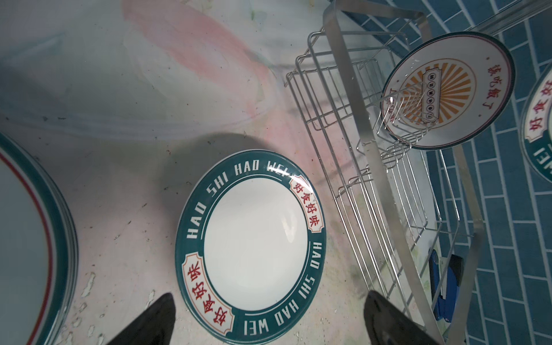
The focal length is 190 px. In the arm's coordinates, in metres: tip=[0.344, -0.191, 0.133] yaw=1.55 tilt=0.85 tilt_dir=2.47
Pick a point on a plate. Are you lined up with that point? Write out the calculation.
Plate: pixel (250, 254)
Going straight down, the gripper lands at: (203, 266)
Error right in the image ≈ 0.060 m
Error up in the image ≈ 0.002 m
Image right, in the arm's axes = (cos(yaw), sin(yaw)) = (cos(1.55), sin(1.55)) = (0.021, 1.000)
Image up, in the arm's axes = (-sin(yaw), cos(yaw)) = (-1.000, 0.021)
Move = error right × image right + error up × image up = 0.060 × (0.021, 1.000) + 0.002 × (-1.000, 0.021) = (-0.001, 0.060) m
Goal = tip + move = (0.344, -0.191) + (-0.001, 0.060) = (0.343, -0.131) m
Length of the move = √((-0.001)² + 0.060²) = 0.060 m
Lined up (within 0.02 m)? 0.060 ≥ 0.02, so no
